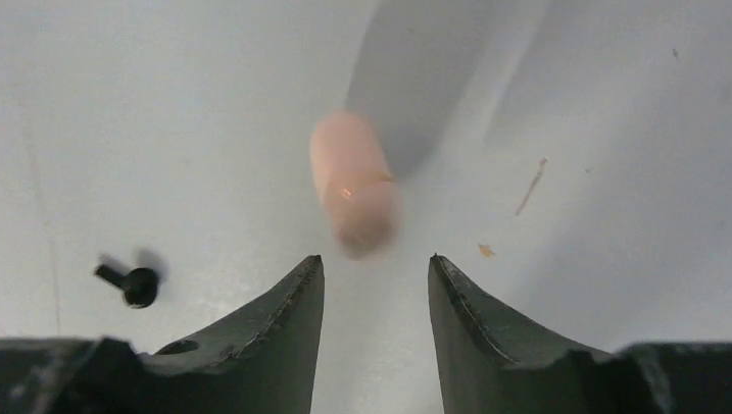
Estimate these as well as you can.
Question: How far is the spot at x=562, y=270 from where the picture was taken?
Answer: 7.4 inches

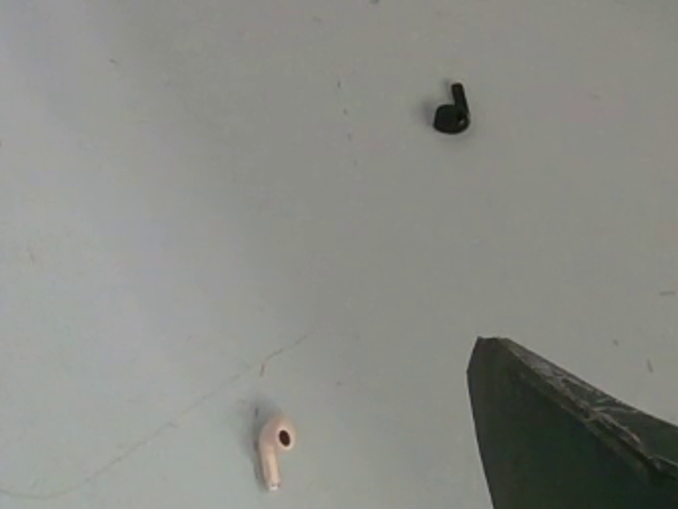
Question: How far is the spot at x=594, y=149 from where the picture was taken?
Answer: 17.7 inches

